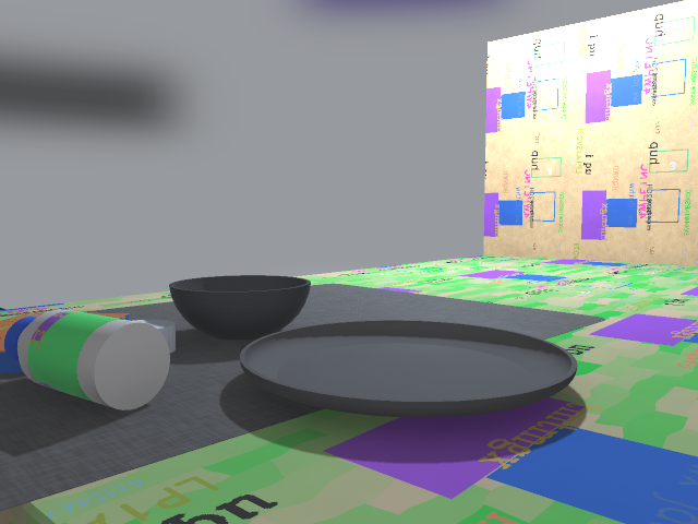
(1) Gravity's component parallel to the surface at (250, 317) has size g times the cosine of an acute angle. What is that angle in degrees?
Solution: 30 degrees
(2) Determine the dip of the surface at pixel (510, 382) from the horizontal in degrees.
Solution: 0 degrees
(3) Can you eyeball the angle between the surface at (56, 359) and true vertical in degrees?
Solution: 8 degrees
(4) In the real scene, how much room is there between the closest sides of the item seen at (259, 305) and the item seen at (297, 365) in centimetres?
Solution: 3 centimetres
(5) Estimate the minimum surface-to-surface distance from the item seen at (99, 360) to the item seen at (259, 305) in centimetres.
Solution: 9 centimetres
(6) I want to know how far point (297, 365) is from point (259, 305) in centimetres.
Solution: 8 centimetres
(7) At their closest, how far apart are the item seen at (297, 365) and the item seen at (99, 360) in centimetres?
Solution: 4 centimetres
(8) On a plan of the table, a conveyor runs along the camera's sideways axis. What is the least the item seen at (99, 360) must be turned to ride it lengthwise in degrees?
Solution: 35 degrees
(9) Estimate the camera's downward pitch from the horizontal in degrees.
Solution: 5 degrees
